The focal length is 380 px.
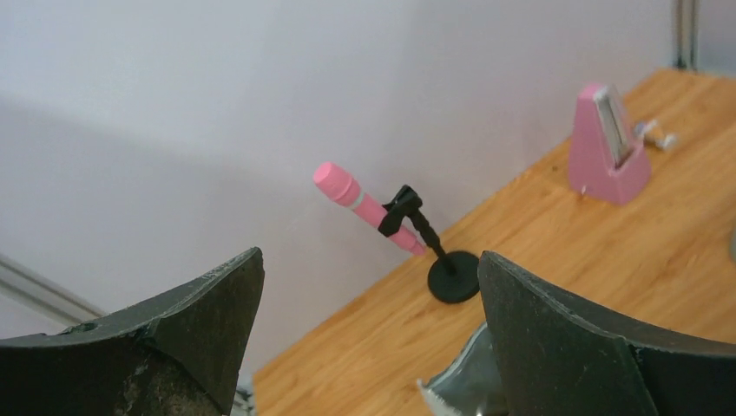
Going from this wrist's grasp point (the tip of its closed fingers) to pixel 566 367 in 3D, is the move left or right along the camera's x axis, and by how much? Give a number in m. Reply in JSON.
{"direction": "right", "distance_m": 0.044}

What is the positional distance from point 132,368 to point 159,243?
60.6cm

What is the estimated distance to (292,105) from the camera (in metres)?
0.570

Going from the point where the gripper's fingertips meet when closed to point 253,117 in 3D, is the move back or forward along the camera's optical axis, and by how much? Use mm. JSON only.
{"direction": "forward", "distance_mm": 409}

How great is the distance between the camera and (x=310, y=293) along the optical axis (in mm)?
751

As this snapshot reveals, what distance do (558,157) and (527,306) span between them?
30.27 inches

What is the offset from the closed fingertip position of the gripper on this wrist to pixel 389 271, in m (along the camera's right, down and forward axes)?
(0.032, 0.110, 0.648)

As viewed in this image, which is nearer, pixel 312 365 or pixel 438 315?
pixel 438 315

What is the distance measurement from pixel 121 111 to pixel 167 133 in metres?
0.060

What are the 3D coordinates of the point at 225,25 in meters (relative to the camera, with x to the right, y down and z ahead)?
(-0.198, -0.247, 0.491)

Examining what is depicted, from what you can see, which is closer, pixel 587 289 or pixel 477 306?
pixel 587 289

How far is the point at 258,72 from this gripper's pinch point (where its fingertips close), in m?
0.470

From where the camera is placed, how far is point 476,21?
61.4cm

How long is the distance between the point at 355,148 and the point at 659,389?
23.85 inches

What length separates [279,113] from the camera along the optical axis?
57.0 centimetres

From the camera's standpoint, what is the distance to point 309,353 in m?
0.756

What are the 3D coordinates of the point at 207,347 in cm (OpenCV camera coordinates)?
(-4.4, 3.5, 9.7)

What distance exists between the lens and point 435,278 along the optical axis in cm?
70.4

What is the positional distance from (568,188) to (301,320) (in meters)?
0.589

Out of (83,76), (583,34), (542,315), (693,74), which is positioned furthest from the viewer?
(693,74)

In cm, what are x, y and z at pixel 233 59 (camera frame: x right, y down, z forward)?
(-19.5, -21.0, 51.4)

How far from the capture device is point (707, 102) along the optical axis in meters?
0.685

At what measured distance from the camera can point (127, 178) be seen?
533mm

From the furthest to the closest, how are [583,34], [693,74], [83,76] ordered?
[693,74], [583,34], [83,76]

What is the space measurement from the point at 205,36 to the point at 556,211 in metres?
0.636

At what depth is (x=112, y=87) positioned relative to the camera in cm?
47.7
